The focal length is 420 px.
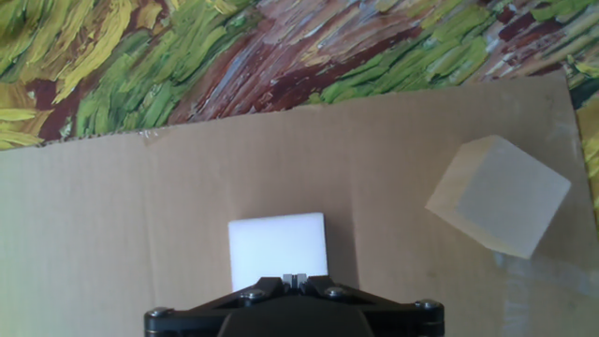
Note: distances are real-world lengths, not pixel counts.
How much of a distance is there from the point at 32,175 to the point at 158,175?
0.329ft

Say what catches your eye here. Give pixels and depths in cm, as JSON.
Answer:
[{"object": "board", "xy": [113, 225], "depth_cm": 33.5}, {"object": "sponge", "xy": [279, 248], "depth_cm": 29.8}]

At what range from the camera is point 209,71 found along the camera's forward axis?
34.8 centimetres

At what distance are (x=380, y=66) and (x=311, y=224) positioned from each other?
0.14 meters

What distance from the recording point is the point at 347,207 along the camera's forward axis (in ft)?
1.10

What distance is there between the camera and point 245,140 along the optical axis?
1.118 ft

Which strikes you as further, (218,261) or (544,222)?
(218,261)

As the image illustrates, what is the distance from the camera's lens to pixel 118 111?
34.5 cm

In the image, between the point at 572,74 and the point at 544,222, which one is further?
the point at 572,74

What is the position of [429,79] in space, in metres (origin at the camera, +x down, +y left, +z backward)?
(-0.070, -0.104, -0.348)

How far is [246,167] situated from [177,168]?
55 mm

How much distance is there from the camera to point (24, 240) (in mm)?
334

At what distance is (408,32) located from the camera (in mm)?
352

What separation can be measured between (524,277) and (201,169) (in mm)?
268

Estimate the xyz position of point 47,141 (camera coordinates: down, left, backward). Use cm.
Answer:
(-1.9, 20.6, -34.4)

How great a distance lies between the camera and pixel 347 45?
35.1cm

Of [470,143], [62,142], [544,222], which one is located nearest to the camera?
[544,222]

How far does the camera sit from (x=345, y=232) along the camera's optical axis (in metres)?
0.33
